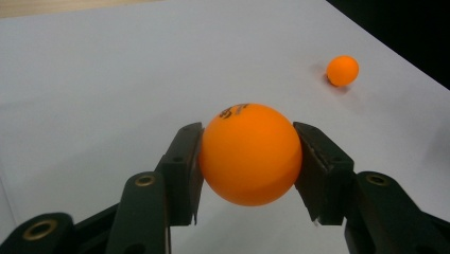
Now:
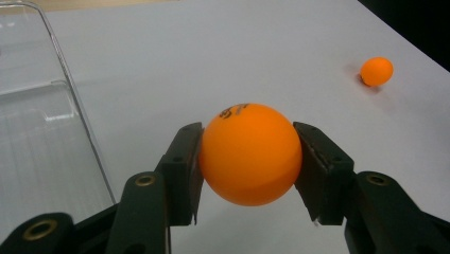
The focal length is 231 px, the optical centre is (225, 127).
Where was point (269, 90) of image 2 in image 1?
[228, 97]
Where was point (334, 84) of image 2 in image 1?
[300, 86]
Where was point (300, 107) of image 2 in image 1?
hidden
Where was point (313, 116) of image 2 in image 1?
hidden
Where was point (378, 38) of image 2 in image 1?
[344, 36]
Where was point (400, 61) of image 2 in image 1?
[367, 59]
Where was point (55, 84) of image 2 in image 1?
out of view
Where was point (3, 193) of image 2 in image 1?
out of view
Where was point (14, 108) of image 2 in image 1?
out of view
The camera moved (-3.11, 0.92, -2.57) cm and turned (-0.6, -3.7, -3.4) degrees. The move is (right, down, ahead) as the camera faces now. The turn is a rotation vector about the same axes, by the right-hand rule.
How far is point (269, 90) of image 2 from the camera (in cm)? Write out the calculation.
Match in image 1: (228, 97)
Lens distortion: small
With the camera's turn undone = (228, 97) rotated by (0.6, 3.7, 3.4) degrees = (245, 95)
Shift in x = 245 − 269 = -24 px
Pixels from centre = 245 − 225 = 20 px
Depth = (focal length × move right − pixels from centre × move ahead) / shift = (231 × (-3.11) − 20 × (-2.57)) / (-24) = (-718.41 − (-51.4)) / (-24) = -667.01 / (-24) = 27.8 cm
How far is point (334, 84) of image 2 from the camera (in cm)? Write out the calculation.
Match in image 1: (300, 86)
Lens distortion: small
With the camera's turn undone = (300, 86) rotated by (0.6, 3.7, 3.4) degrees = (319, 88)
Shift in x = 319 − 334 = -15 px
Pixels from centre = 319 − 225 = 94 px
Depth = (focal length × move right − pixels from centre × move ahead) / shift = (231 × (-3.11) − 94 × (-2.57)) / (-15) = (-718.41 − (-241.58)) / (-15) = -476.83 / (-15) = 31.8 cm
